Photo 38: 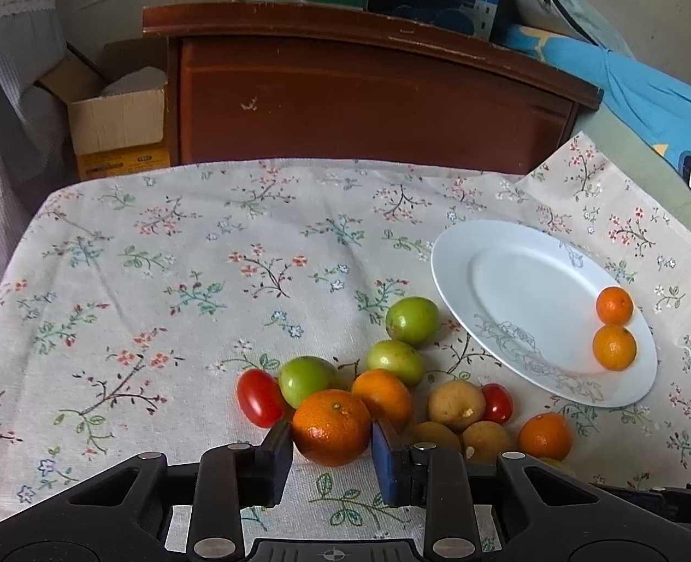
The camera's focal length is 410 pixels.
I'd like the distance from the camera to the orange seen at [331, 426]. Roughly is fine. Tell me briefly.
It's roughly 14 cm from the lens.

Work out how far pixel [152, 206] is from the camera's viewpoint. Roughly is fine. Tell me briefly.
32 cm, roughly.

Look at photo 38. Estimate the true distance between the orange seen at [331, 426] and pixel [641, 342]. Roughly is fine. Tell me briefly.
Roughly 28 cm in a straight line.

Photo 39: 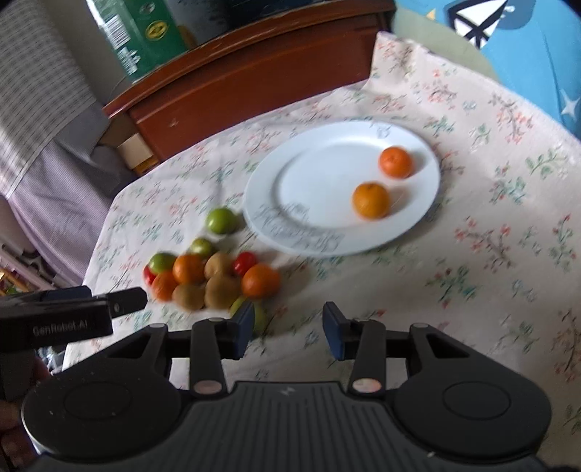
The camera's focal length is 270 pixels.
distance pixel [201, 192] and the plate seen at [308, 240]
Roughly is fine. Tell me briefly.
Close to 19 cm.

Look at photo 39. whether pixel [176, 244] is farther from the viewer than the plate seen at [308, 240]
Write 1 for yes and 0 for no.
1

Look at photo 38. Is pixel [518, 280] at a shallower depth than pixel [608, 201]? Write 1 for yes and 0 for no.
1

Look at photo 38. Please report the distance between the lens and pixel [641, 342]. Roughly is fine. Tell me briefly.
I'd say 27 cm.

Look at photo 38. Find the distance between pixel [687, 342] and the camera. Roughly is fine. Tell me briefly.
29 cm from the camera.

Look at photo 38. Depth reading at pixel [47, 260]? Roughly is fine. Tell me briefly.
I'd estimate 24 cm.

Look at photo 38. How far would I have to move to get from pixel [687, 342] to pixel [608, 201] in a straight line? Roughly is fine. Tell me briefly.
It's about 18 cm.

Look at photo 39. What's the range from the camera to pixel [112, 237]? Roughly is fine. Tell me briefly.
Around 38 cm.

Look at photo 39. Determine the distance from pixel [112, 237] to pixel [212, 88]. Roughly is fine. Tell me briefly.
Around 29 cm.

